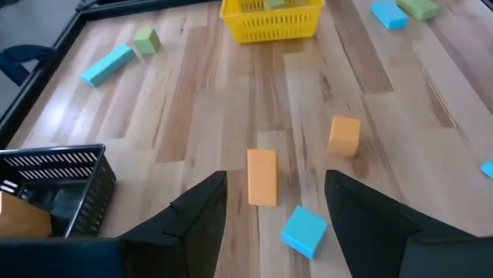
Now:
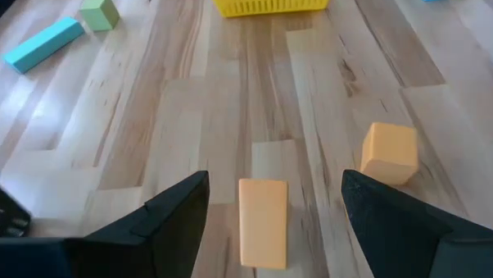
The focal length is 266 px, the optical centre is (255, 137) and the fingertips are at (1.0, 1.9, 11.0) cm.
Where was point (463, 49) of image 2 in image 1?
[410, 67]
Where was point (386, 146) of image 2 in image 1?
[342, 131]
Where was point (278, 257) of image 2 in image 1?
[271, 197]
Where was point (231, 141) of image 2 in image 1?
[243, 131]
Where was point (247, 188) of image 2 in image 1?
[252, 155]
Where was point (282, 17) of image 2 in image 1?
[281, 43]
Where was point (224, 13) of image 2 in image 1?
[238, 40]
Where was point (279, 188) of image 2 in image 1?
[272, 156]
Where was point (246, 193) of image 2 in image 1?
[252, 159]
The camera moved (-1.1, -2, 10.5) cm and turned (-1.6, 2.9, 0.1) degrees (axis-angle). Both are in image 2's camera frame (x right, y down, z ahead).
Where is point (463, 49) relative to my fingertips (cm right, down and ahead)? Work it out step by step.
Same point in image 1: (410, 67)
Lens distortion: small
Corrected for the turn = (410, 67) rotated by (1.6, -2.9, -0.1) degrees = (393, 61)
Disparity in x = 393 - 463 = -70 px
Pixels from centre = 393 - 255 = 138 px
Depth = (focal length * move right - pixels from centre * move ahead) / disparity = (266 * (-1.1) - 138 * 10.5) / (-70) = (-292.6 - 1449) / (-70) = -1741.6 / (-70) = 24.9 cm
Right of the camera ~ 19.8 cm
Down from the camera ~ -8.4 cm
Offset = (right, down, depth) - fingertips = (19.8, -8.4, 24.9) - (1.0, 1.9, 11.0) = (18.8, -10.3, 13.9) cm
Between the fingers? no
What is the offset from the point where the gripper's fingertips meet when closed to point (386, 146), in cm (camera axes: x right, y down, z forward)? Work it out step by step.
Same point in image 1: (342, 131)
Lens distortion: small
Corrected for the turn = (342, 131) rotated by (1.6, -2.9, -0.1) degrees = (327, 124)
Disparity in x = 327 - 386 = -59 px
Pixels from centre = 327 - 255 = 72 px
Depth = (focal length * move right - pixels from centre * move ahead) / disparity = (266 * (-1.1) - 72 * 10.5) / (-59) = (-292.6 - 756) / (-59) = -1048.6 / (-59) = 17.8 cm
Right of the camera = (x - centre x) * depth / focal length = (386 - 255) * 17.8 / 266 = 8.8 cm
Down from the camera = (y - centre y) * depth / focal length = (146 - 137) * 17.8 / 266 = 0.6 cm
Offset = (right, down, depth) - fingertips = (8.8, 0.6, 17.8) - (1.0, 1.9, 11.0) = (7.8, -1.3, 6.8) cm
Between the fingers? no
